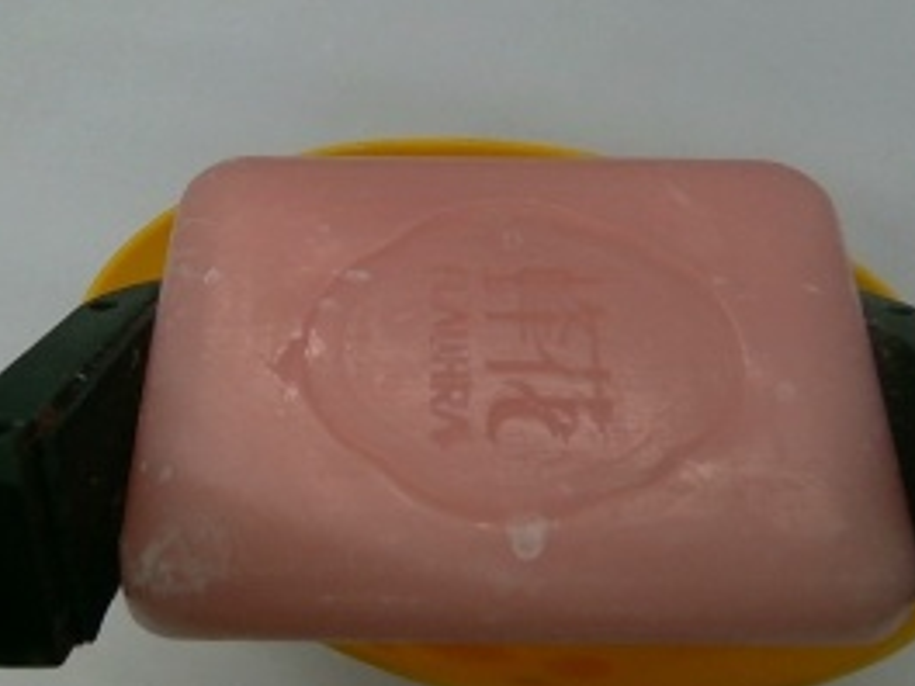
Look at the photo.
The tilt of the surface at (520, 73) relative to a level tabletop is 0°.
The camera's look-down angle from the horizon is 74°.
